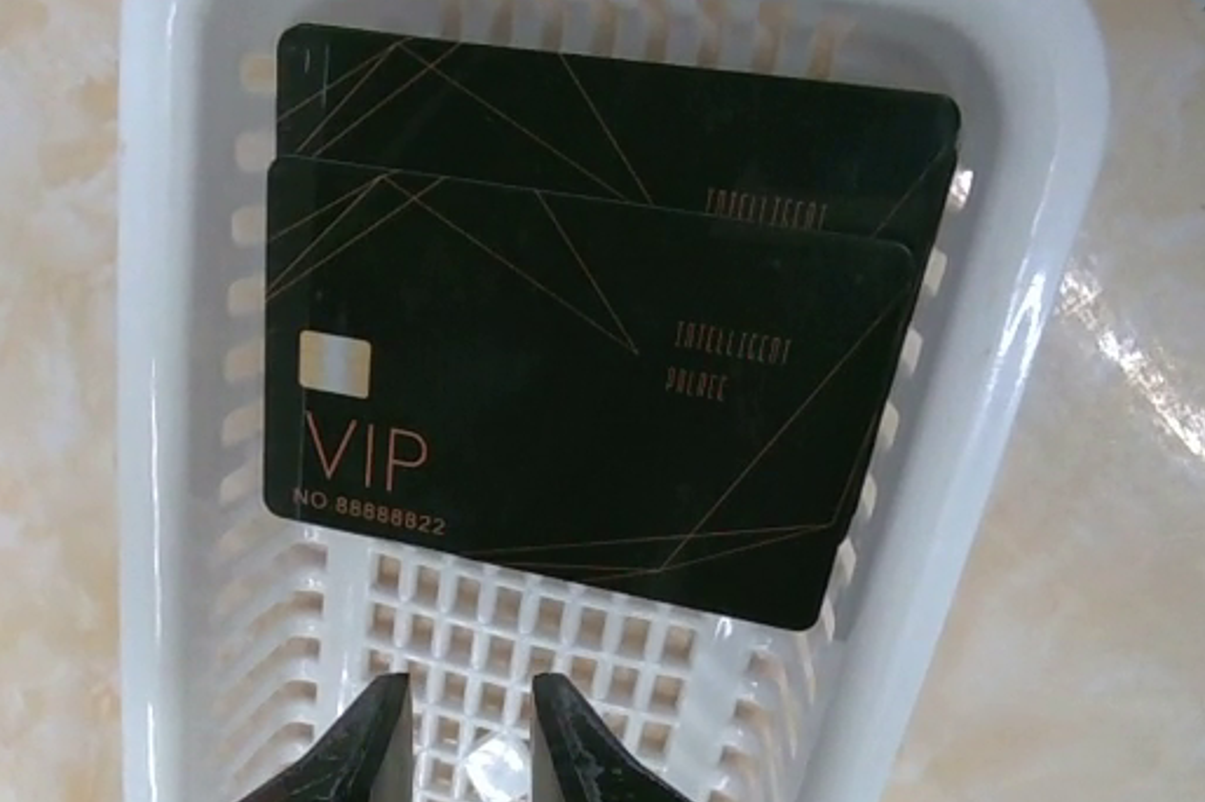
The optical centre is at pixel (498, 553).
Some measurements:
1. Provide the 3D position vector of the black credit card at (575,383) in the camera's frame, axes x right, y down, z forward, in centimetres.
(1.1, -2.3, 13.9)
